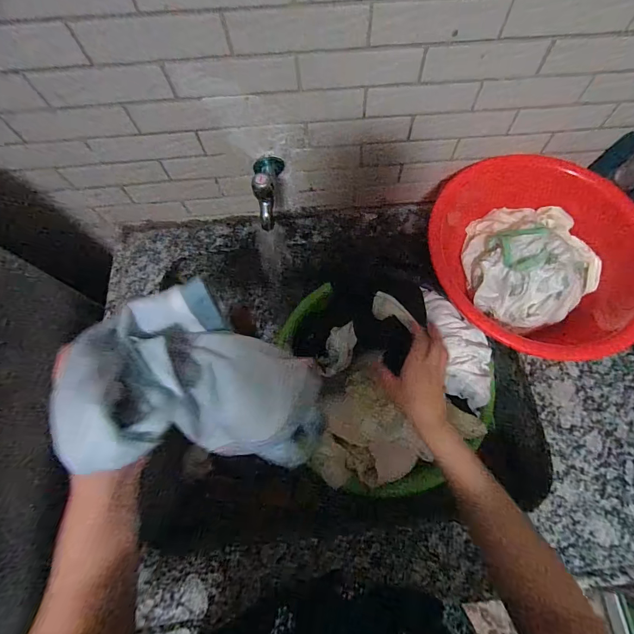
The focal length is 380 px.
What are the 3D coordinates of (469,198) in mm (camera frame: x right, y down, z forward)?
(268, -210, 620)

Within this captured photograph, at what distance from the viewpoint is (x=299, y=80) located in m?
0.428

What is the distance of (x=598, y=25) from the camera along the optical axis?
37.0cm

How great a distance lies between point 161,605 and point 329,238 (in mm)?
578

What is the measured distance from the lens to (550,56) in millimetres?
406

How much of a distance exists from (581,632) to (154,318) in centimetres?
42.2

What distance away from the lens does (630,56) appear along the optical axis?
41.0cm

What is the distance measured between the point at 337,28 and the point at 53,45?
30.2 centimetres

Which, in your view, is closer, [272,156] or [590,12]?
[590,12]

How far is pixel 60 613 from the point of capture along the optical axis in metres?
0.315

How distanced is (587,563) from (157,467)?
2.105 ft

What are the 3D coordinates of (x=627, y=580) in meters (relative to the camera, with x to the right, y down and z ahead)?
(0.398, 0.332, 0.493)

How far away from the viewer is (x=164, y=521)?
67.3 cm

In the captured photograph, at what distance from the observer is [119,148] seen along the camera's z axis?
1.716 feet

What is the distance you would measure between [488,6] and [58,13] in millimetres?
434

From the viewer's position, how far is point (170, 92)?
43.4cm

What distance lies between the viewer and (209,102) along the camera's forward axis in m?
0.451

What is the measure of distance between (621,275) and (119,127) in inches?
29.36

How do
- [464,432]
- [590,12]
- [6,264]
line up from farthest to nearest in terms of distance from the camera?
[464,432]
[6,264]
[590,12]

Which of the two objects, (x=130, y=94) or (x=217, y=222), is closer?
(x=130, y=94)

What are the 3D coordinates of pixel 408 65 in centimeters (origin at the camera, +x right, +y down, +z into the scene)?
(11.0, -30.1, 41.1)

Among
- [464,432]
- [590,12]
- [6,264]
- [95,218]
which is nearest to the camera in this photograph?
[590,12]

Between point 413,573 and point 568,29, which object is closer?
point 568,29
